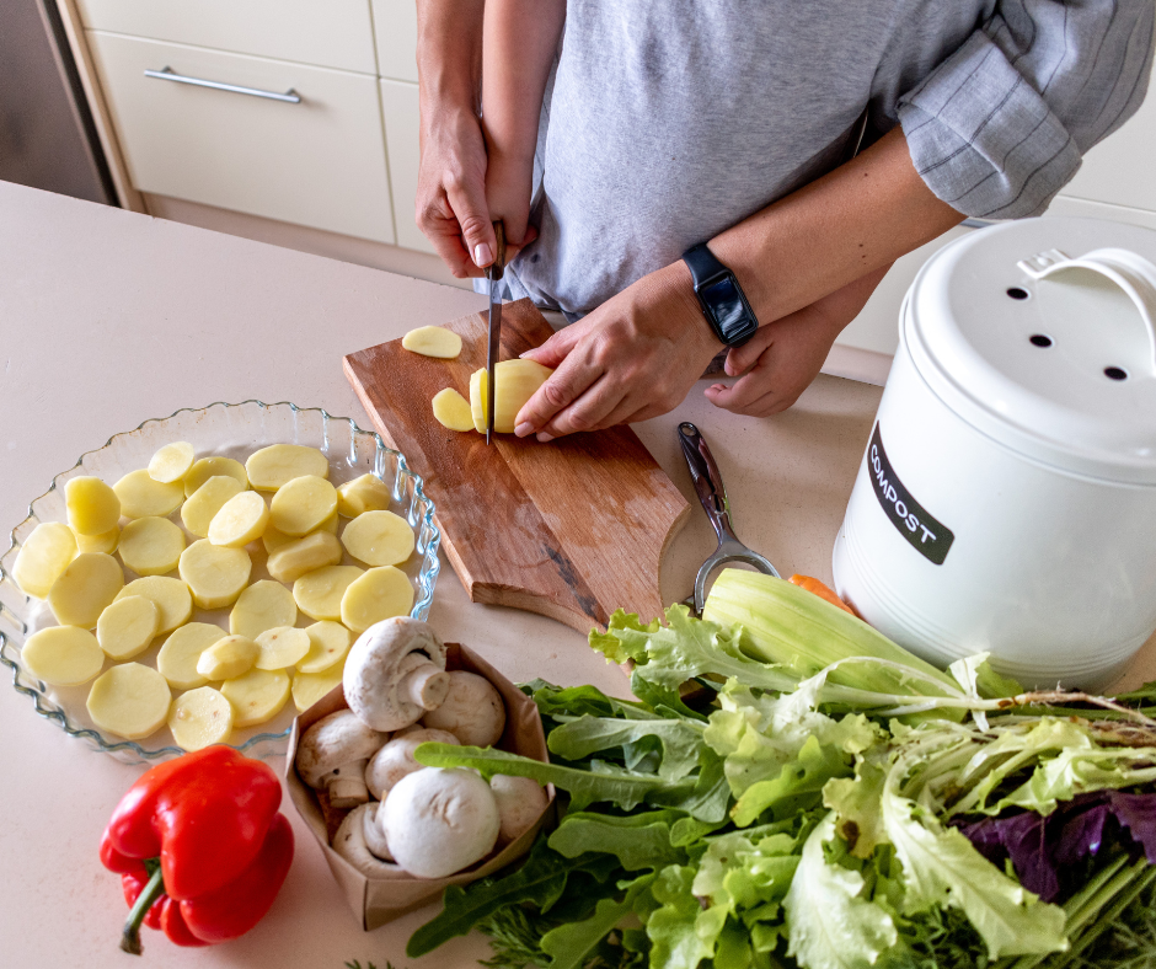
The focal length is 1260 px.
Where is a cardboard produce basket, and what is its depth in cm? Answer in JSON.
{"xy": [406, 884], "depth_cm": 62.6}
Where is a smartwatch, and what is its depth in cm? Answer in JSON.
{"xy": [721, 296], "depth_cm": 91.7}
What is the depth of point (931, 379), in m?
0.65
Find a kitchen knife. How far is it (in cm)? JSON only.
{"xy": [493, 324], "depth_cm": 92.3}
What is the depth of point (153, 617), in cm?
77.3
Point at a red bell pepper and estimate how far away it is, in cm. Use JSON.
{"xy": [199, 847], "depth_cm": 63.6}
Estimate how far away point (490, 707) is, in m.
0.68
